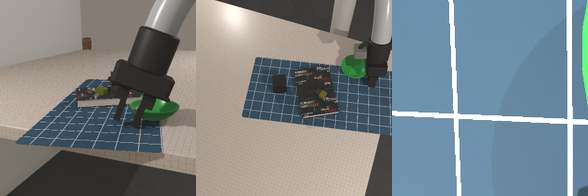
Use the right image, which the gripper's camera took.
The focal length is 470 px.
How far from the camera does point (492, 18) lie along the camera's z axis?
0.423ft

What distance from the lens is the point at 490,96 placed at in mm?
132

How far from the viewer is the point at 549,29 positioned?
0.122 m

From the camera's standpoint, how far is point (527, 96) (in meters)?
0.127

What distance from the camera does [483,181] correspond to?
13.6 centimetres

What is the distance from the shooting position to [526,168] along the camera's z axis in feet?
0.425

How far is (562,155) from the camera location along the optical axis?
124 millimetres

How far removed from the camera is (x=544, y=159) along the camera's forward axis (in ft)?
0.416
